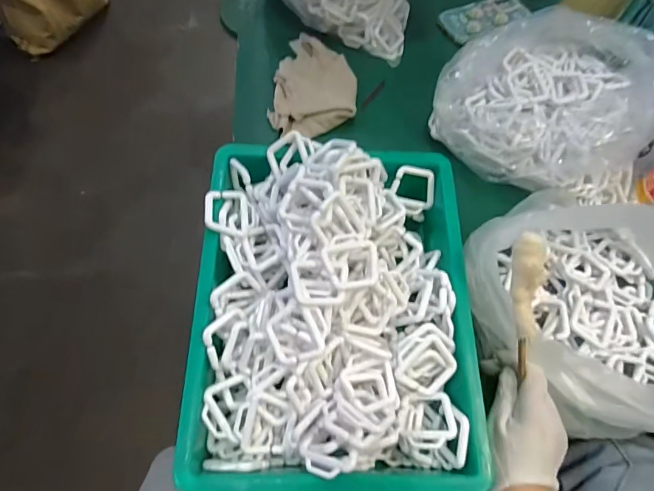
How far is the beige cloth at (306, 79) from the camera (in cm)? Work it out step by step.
Endpoints: (308, 35), (308, 137)
Real size: about 15.3 cm
Size in pixels = 137 - 35 = 102 px
Focal length: about 430 px
Distance from the camera = focal length * real size / size in pixels = 430 * 15.3 / 102 = 64.5 cm
